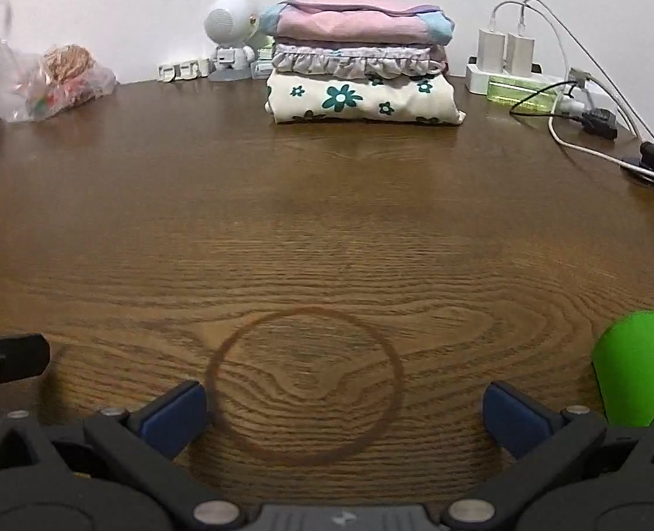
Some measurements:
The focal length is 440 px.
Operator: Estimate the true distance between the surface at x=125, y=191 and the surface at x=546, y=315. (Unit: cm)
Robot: Around 29.8 cm.
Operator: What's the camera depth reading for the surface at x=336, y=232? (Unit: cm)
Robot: Around 24.9 cm.
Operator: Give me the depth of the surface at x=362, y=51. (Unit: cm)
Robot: Around 35.7 cm.
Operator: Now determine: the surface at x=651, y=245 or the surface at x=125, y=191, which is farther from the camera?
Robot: The surface at x=125, y=191.
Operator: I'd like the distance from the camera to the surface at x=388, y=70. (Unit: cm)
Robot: Around 36.9 cm.
